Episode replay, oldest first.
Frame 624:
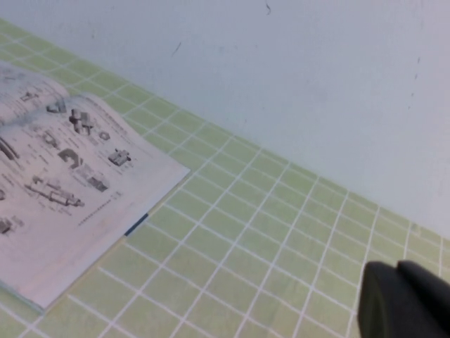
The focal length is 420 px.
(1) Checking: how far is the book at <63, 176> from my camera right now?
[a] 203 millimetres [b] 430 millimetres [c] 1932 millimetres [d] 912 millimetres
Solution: [b] 430 millimetres
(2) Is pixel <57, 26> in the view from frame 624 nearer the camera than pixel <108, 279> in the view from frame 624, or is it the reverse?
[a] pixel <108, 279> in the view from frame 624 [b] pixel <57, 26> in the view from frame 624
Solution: [a] pixel <108, 279> in the view from frame 624
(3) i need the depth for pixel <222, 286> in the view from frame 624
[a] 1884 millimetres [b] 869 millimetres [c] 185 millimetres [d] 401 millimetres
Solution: [d] 401 millimetres
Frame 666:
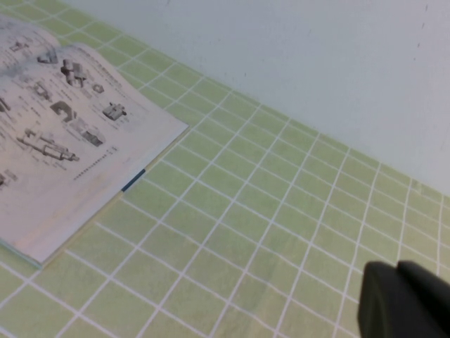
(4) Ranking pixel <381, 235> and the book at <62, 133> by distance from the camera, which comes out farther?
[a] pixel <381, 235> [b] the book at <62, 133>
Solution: [a] pixel <381, 235>
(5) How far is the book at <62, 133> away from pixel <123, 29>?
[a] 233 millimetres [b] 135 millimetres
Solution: [a] 233 millimetres
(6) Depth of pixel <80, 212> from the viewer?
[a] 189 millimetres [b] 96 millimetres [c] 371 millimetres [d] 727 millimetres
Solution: [c] 371 millimetres
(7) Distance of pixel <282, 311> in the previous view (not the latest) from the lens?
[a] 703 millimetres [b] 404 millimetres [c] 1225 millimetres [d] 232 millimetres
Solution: [b] 404 millimetres
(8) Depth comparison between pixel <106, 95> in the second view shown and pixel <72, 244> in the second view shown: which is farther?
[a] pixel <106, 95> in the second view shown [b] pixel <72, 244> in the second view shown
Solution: [a] pixel <106, 95> in the second view shown
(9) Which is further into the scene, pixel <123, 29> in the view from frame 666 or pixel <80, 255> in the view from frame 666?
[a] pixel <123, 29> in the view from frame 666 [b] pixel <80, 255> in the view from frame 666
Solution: [a] pixel <123, 29> in the view from frame 666
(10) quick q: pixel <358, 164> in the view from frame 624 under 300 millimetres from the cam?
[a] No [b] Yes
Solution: [a] No
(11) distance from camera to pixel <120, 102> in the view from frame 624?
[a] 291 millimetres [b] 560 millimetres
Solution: [b] 560 millimetres
